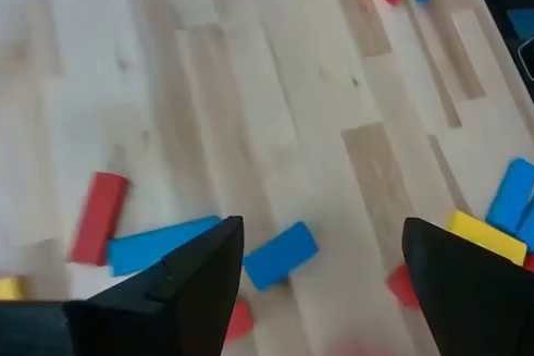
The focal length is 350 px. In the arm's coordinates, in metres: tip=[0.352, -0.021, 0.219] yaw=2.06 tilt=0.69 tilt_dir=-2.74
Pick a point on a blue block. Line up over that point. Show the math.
Blue block: pixel (280, 255)
Where the gripper would land: (289, 269)
Offset right in the image ≈ -0.009 m
Offset up in the image ≈ 0.011 m
Image right, in the arm's axes = (cos(yaw), sin(yaw)) = (cos(2.06), sin(2.06)) = (-0.470, 0.883)
Image up, in the arm's axes = (-sin(yaw), cos(yaw)) = (-0.883, -0.470)
Move = offset right · image right + offset up · image up = -0.009 · (-0.470, 0.883) + 0.011 · (-0.883, -0.470) = (-0.005, -0.013) m
Target = tip + move = (0.352, -0.021) + (-0.005, -0.013) = (0.347, -0.034) m
Length of the move = √((-0.005)² + (-0.013)²) = 0.014 m
Lined up to begin with (within 0.02 m)? 0.014 < 0.02, so yes
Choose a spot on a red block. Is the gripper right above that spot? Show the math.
Red block: pixel (100, 217)
Where the gripper would land: (289, 269)
Offset right in the image ≈ -0.156 m
Offset up in the image ≈ 0.041 m
Image right, in the arm's axes = (cos(yaw), sin(yaw)) = (cos(2.06), sin(2.06)) = (-0.470, 0.883)
Image up, in the arm's axes = (-sin(yaw), cos(yaw)) = (-0.883, -0.470)
Move = offset right · image right + offset up · image up = -0.156 · (-0.470, 0.883) + 0.041 · (-0.883, -0.470) = (0.037, -0.157) m
Target = tip + move = (0.352, -0.021) + (0.037, -0.157) = (0.389, -0.178) m
Length of the move = √(0.037² + (-0.157)²) = 0.161 m
Lined up (within 0.02 m)? 0.161 ≥ 0.02, so no
